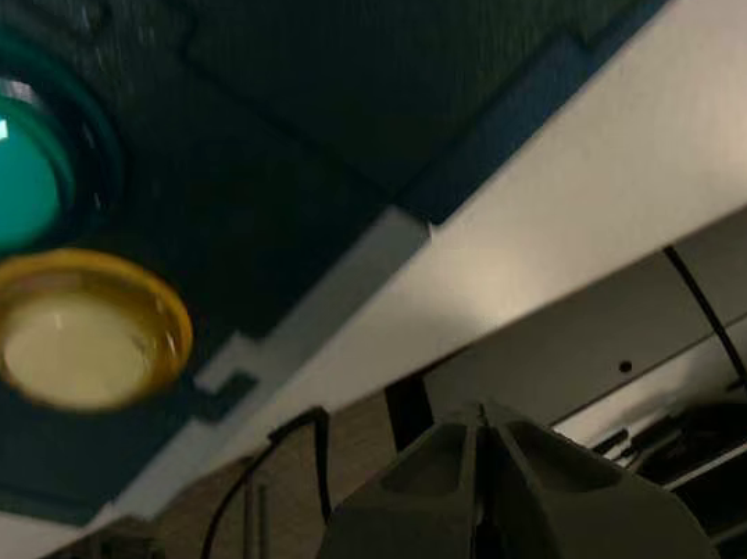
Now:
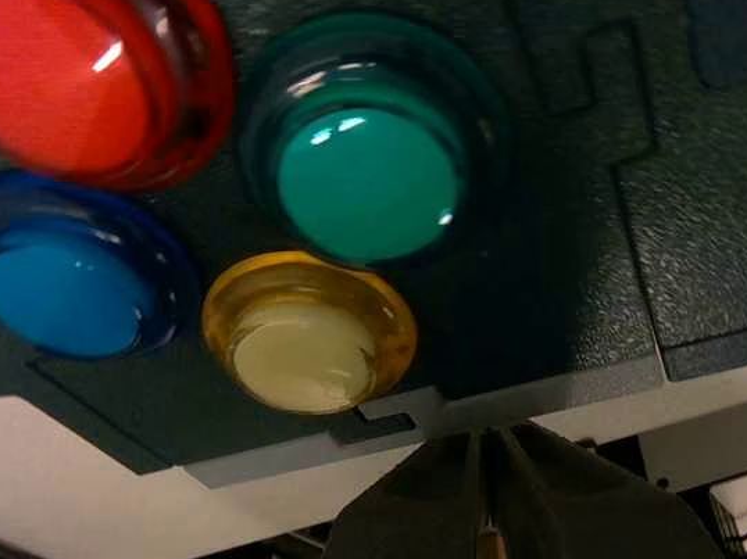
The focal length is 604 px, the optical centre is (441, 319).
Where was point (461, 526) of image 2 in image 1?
on the gripper
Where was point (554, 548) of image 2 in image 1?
on the gripper
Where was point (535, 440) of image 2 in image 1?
on the gripper
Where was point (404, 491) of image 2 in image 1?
on the gripper
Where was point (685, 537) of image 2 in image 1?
on the gripper
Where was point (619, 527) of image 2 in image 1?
on the gripper
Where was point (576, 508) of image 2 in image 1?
on the gripper
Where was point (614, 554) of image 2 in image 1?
on the gripper
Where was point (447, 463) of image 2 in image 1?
on the gripper
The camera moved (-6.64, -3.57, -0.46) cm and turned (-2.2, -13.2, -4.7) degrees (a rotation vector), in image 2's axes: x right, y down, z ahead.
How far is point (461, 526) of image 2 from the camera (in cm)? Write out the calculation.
Same point in image 1: it moves with the camera, so can't triangulate
Depth ~ 8.0 cm
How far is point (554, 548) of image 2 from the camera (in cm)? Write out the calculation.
Same point in image 1: it moves with the camera, so can't triangulate
Depth ~ 8.0 cm
